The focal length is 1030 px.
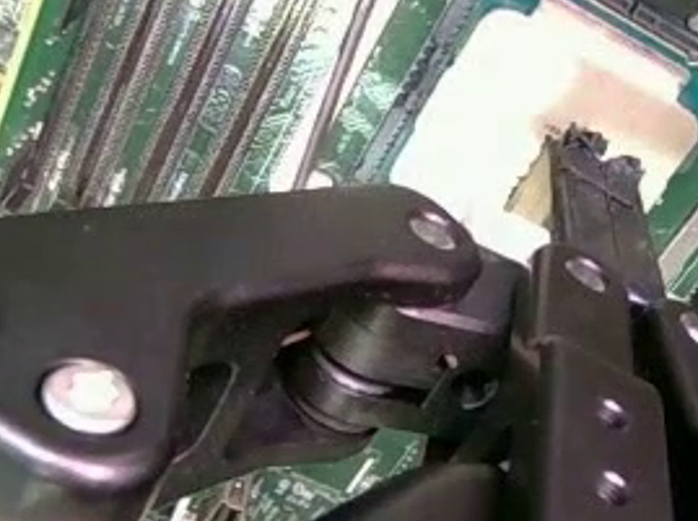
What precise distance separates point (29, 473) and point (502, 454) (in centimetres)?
4.6

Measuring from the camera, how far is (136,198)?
19.3cm

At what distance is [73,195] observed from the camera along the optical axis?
19.3cm

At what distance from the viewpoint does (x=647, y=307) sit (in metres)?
0.12

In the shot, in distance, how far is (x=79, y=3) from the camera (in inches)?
6.55

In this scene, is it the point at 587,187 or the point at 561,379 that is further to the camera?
the point at 587,187

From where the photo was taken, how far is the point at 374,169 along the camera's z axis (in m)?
0.18

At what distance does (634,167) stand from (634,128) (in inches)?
0.57

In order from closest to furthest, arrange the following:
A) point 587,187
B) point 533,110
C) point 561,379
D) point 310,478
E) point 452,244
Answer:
point 561,379 → point 452,244 → point 587,187 → point 533,110 → point 310,478

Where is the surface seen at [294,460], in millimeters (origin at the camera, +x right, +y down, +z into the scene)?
(-6, 21, 112)

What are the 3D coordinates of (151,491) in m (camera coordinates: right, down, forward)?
(-0.013, 0.016, 0.073)

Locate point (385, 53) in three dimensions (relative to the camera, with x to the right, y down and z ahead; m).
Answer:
(0.006, -0.035, 0.174)

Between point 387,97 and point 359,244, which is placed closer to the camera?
point 359,244

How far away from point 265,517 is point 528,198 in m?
0.12

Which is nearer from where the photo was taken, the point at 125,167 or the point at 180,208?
the point at 180,208

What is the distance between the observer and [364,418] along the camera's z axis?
0.366ft

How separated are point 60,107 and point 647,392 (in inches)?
4.86

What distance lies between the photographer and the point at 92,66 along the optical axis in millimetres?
180

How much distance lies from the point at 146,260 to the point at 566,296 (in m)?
0.05

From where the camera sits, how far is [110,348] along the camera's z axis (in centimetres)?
7.8

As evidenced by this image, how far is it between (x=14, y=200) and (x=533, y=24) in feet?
0.33

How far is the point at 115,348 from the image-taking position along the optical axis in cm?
7.8

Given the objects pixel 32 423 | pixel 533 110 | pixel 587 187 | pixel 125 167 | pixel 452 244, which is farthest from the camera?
pixel 125 167
